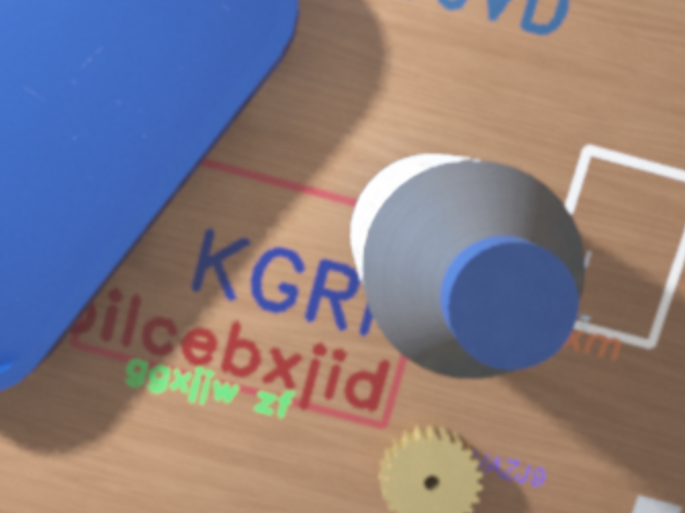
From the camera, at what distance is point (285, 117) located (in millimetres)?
357

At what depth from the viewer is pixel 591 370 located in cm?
37.4

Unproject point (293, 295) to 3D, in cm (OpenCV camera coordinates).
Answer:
(-2.2, 1.7, 36.7)

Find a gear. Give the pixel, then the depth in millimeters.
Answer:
(438, 491), 367 millimeters

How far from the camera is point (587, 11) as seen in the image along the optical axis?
1.159 ft

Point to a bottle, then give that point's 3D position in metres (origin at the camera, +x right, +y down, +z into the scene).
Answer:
[487, 283], at (0.033, 0.006, 0.194)

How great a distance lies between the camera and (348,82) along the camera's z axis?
355 mm

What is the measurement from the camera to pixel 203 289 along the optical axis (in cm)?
36.6

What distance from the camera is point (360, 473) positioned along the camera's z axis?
378 millimetres

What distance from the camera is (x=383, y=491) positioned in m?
0.370

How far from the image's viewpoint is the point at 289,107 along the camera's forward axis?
35.6 centimetres
